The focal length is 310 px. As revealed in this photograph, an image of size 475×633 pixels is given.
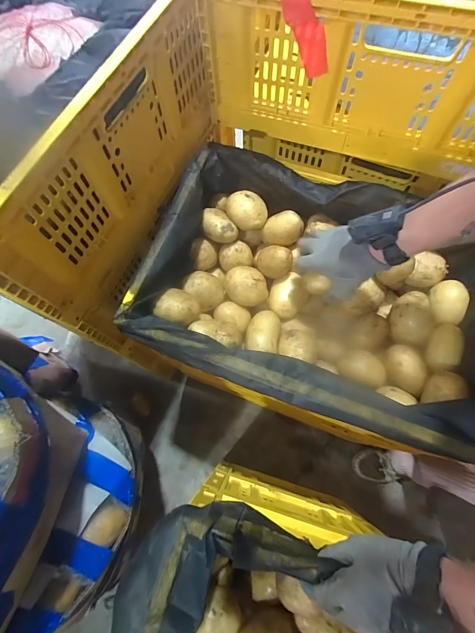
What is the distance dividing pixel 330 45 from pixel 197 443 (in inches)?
41.45

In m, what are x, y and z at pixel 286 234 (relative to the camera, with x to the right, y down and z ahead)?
(0.096, -0.162, 0.616)

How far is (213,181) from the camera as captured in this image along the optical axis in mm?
641

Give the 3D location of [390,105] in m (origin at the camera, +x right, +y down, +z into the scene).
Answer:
(0.241, -0.331, 0.492)

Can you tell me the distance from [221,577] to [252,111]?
802 mm

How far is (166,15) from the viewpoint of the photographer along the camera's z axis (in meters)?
0.427

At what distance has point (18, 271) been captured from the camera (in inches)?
14.52

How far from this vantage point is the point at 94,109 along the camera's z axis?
0.378 m

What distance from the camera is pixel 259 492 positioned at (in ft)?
2.476

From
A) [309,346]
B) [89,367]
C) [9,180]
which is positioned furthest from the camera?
[89,367]

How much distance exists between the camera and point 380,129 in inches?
20.72

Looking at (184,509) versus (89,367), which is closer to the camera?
(184,509)

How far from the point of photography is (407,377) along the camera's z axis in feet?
1.749

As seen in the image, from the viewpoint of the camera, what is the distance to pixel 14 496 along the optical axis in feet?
1.187

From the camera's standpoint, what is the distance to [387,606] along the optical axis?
1.124 feet

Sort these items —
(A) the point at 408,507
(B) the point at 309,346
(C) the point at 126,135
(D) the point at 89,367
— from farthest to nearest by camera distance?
1. (D) the point at 89,367
2. (A) the point at 408,507
3. (B) the point at 309,346
4. (C) the point at 126,135

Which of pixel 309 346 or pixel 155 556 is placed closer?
pixel 155 556

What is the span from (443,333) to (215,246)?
46.0 cm

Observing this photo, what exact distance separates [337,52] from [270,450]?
100.9 centimetres

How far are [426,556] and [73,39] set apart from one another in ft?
2.651

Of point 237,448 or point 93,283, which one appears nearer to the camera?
point 93,283

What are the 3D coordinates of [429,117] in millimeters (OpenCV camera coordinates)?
(298, -309, 484)

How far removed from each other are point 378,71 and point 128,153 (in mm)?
388
